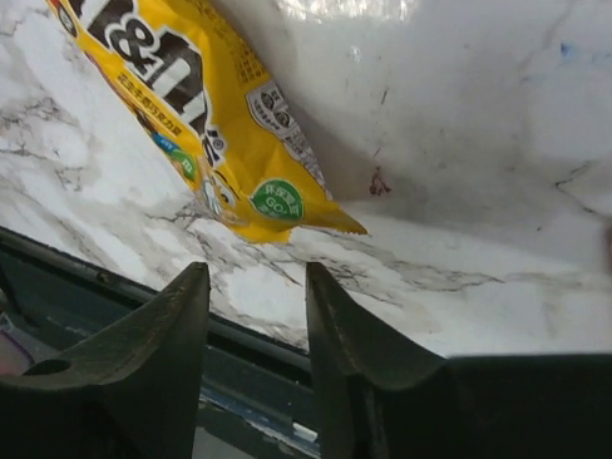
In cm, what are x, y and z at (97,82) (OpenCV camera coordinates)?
(-8.4, -5.9, 19.0)

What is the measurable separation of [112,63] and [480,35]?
10.6cm

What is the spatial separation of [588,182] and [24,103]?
234 millimetres

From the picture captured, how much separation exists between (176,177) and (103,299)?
167 millimetres

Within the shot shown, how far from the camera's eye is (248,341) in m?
0.275

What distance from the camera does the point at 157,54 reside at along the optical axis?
13.6cm

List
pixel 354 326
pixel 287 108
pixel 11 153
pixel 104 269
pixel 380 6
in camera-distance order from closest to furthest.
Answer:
1. pixel 354 326
2. pixel 380 6
3. pixel 287 108
4. pixel 11 153
5. pixel 104 269

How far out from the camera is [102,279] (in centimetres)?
32.2

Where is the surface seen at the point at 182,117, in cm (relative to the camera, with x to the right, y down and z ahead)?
(-3.9, -3.5, 15.2)

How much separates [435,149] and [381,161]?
1.7cm

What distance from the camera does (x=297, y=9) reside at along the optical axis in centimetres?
13.1

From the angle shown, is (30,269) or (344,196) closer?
(344,196)

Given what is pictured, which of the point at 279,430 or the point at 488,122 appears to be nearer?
the point at 488,122

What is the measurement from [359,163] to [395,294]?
2.21 inches

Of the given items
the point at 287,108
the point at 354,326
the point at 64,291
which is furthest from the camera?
the point at 64,291

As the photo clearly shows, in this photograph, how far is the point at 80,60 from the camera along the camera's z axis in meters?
0.187

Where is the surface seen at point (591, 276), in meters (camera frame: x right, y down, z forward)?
(0.080, 0.013, 0.142)

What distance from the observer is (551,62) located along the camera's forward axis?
0.112 m

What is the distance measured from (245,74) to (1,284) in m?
0.376

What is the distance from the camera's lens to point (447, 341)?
189 millimetres

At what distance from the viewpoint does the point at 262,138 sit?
0.141 metres

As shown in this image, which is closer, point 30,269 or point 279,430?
point 279,430

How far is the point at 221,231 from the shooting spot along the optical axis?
21.4 centimetres
